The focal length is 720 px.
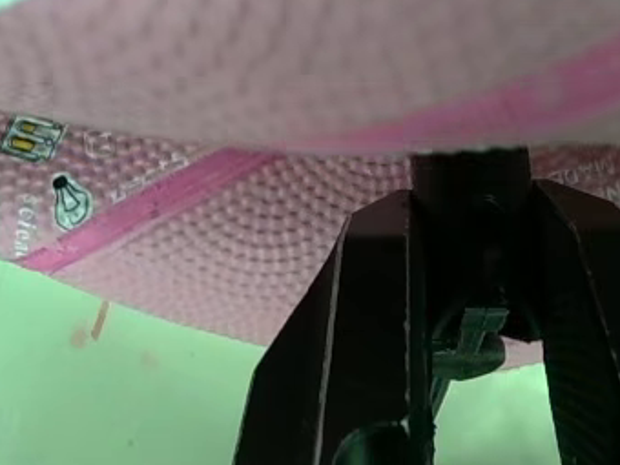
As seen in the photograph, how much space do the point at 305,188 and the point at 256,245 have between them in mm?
12

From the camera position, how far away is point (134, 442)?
0.250 m

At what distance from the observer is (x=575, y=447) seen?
7.3 cm

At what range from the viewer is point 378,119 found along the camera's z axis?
61 mm

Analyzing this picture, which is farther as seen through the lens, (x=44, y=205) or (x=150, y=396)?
(x=150, y=396)

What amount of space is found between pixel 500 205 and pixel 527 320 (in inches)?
0.60

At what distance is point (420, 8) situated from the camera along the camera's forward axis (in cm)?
5.3

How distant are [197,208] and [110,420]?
0.162m

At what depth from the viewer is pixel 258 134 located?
66 millimetres

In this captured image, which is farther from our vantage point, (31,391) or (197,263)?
(31,391)

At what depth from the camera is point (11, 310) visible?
273 millimetres

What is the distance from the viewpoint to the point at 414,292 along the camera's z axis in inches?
2.86

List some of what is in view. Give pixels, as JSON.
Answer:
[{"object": "needle", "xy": [469, 210]}]

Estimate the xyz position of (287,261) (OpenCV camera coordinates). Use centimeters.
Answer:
(-0.3, 0.4, 11.7)

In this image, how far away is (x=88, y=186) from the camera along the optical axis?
0.382 ft

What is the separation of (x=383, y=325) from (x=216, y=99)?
0.085 ft

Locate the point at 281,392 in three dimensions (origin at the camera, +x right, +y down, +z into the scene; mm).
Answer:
(-2, 14, 67)

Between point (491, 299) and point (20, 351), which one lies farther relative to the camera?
point (20, 351)
